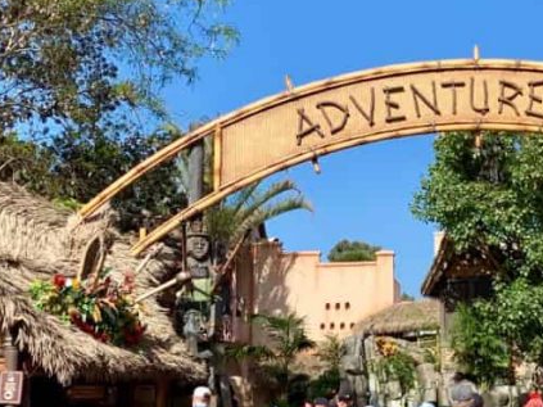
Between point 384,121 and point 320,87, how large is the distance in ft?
2.85

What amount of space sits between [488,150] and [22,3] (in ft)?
37.1

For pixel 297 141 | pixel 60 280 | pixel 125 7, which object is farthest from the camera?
pixel 125 7

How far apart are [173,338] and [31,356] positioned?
11.8ft

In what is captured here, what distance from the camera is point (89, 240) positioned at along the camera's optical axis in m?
13.9

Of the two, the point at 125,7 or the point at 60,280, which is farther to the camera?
the point at 125,7

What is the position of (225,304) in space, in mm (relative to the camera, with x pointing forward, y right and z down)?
(35014, -1281, 2857)

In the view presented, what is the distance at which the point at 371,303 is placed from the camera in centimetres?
3953

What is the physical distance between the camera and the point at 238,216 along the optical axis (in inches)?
1300

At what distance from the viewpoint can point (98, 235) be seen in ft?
44.1

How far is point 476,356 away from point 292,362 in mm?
7909

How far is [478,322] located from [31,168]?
10534mm

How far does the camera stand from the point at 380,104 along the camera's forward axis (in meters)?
14.7

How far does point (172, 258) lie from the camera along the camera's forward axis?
17114 millimetres

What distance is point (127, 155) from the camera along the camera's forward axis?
24908mm

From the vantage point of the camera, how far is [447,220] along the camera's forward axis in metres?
27.9

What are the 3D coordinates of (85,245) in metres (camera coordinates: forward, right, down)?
(14.15, -2.08, 0.48)

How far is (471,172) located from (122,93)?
8.62m

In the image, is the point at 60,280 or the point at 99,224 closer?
the point at 60,280

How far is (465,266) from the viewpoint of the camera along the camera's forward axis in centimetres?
2891

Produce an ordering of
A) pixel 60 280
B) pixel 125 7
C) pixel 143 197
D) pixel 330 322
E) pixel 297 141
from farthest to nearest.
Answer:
1. pixel 330 322
2. pixel 143 197
3. pixel 125 7
4. pixel 297 141
5. pixel 60 280

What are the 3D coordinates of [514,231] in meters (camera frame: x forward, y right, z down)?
(26.95, 5.37, 0.63)

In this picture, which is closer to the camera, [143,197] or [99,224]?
[99,224]
